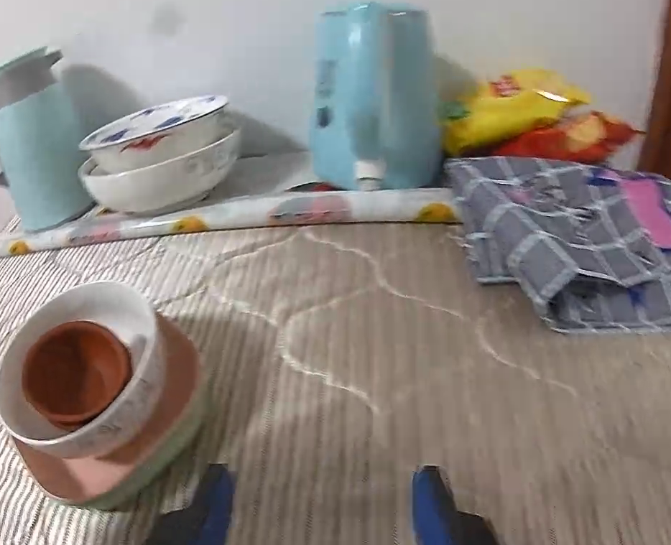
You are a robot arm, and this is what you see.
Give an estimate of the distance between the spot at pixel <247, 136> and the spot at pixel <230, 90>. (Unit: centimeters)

around 7.1cm

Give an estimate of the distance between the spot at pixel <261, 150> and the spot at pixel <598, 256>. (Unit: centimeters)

around 44.5cm

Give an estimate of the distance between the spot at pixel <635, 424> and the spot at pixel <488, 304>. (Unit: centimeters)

around 15.3cm

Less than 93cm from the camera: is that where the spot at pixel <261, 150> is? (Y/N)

Y

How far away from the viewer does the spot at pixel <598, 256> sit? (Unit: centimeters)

around 33.5cm

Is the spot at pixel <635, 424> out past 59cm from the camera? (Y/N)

N

